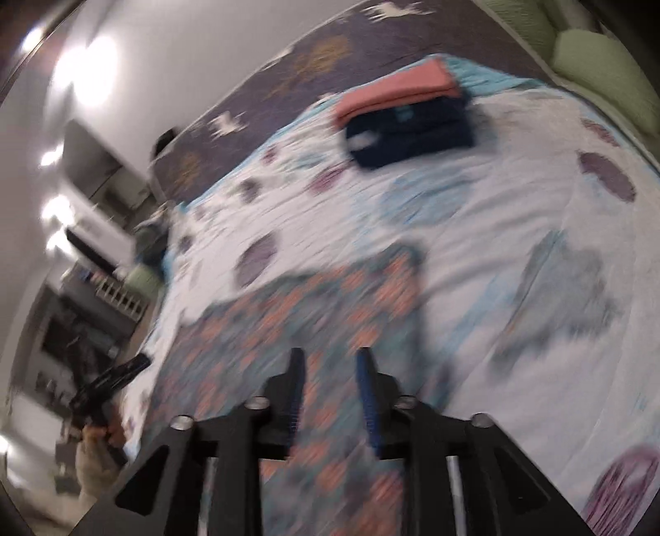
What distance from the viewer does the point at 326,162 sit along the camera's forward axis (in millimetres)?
469

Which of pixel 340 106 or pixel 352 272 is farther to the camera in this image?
pixel 340 106

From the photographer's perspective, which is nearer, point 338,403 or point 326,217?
point 338,403

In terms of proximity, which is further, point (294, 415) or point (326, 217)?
point (326, 217)

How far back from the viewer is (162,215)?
117.9 cm

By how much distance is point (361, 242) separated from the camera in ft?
0.86

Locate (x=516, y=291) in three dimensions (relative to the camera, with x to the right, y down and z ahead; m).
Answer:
(0.130, 0.001, 0.145)

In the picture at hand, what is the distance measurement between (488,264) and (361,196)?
19.8cm

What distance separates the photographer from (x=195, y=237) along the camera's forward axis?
1.13m

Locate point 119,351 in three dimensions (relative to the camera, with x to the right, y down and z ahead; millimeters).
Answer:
(-4015, 1166, 3459)

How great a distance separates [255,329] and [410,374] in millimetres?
187

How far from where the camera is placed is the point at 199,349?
1.113ft

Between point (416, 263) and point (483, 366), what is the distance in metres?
0.10

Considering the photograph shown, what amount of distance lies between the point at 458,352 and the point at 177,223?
55.90 inches

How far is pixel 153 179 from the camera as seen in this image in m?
1.25

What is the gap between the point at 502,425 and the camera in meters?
0.11

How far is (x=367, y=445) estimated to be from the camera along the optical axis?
14.1 cm
